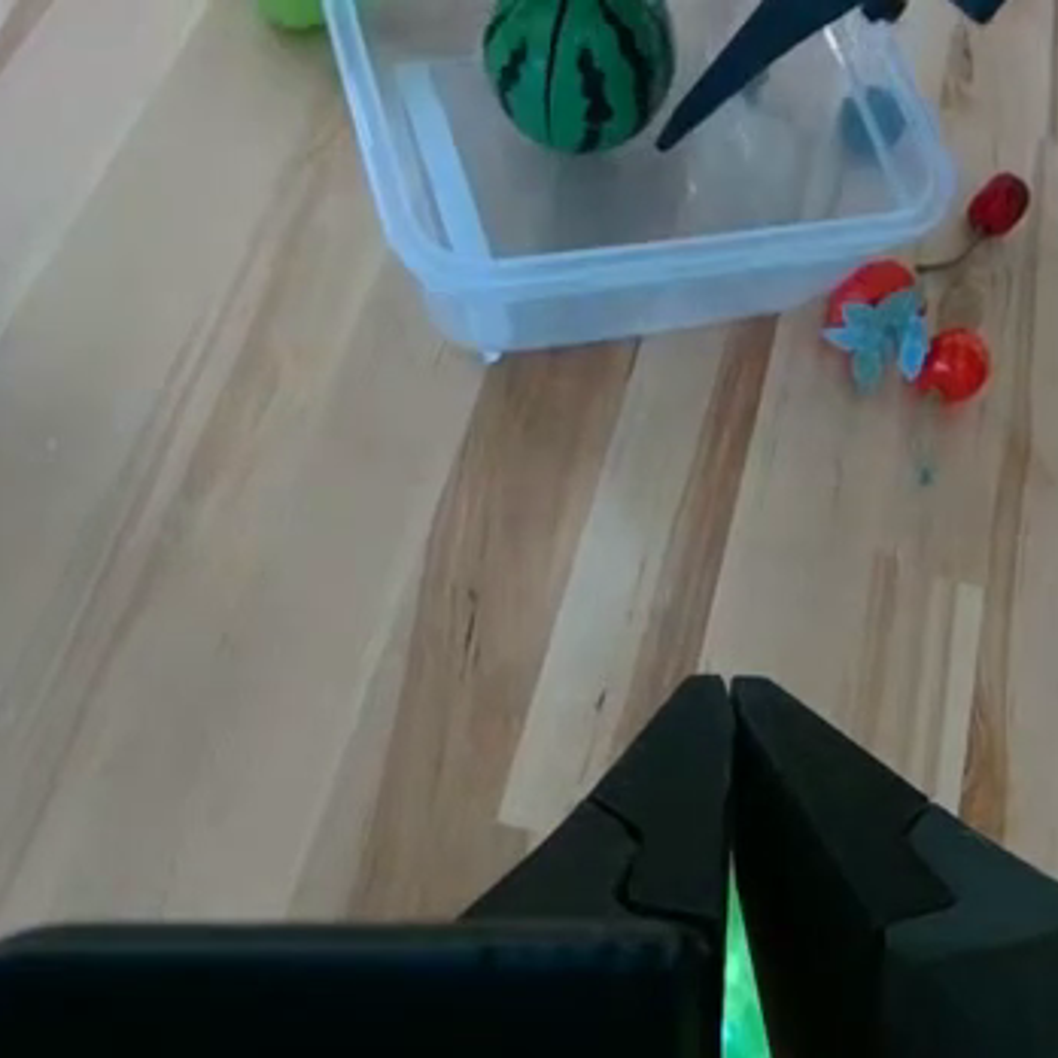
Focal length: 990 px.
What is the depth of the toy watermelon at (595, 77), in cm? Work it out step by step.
Physical size ≈ 5.8 cm
Opposite edges: (487, 77), (670, 77)
Apparent size = 670 - 487 = 183 px
Depth = focal length * physical size / apparent size = 990 * 5.8 / 183 = 31.4 cm
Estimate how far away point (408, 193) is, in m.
0.276
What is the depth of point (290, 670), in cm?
26.3
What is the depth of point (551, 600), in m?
0.286
